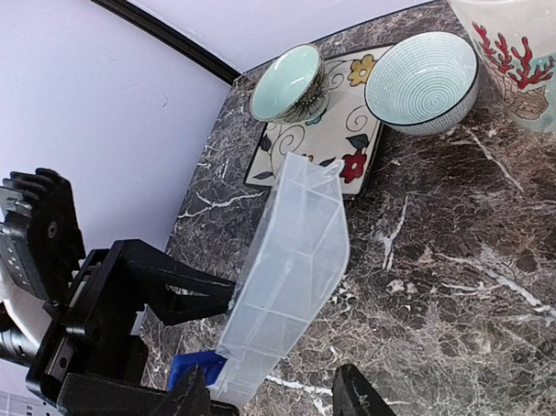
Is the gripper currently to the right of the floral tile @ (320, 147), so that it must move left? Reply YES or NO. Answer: NO
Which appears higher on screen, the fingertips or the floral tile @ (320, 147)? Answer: The floral tile @ (320, 147) is higher in the 2D image.
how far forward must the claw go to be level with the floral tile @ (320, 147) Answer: Looks like 30.8 centimeters.
